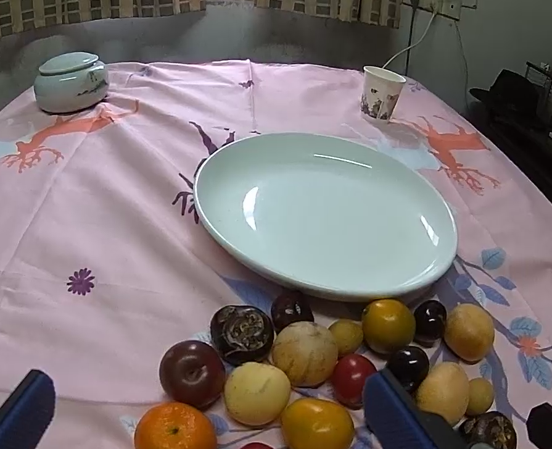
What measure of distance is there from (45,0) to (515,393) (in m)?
1.44

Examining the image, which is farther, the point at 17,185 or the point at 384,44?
the point at 384,44

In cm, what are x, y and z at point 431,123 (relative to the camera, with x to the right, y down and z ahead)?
(28.0, -18.1, 61.8)

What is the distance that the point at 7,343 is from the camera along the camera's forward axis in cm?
21.5

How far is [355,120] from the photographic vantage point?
59.8cm

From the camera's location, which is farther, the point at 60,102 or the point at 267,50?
the point at 267,50

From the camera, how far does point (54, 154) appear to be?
43.0 centimetres

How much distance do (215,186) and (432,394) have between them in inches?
10.38

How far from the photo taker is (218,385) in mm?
200

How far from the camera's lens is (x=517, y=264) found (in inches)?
13.85

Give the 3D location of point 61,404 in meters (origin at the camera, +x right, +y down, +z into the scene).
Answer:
(-0.130, 0.111, 0.188)

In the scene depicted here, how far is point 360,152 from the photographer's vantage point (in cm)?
44.7

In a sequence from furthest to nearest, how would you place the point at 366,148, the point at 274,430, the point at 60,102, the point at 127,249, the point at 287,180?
the point at 60,102 > the point at 366,148 > the point at 287,180 > the point at 127,249 > the point at 274,430

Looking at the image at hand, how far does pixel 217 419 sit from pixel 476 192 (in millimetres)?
436

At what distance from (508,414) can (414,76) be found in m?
1.32

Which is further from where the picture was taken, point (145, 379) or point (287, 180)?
point (287, 180)

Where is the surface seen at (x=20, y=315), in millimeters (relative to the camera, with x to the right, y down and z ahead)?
(-194, 67, 236)

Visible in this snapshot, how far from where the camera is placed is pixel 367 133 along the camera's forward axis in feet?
1.83

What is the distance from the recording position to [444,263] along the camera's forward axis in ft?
0.97

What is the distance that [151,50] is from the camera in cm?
113.7

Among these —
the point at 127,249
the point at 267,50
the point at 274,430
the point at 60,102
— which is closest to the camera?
the point at 274,430

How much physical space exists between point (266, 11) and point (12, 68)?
914 millimetres

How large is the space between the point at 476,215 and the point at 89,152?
489mm
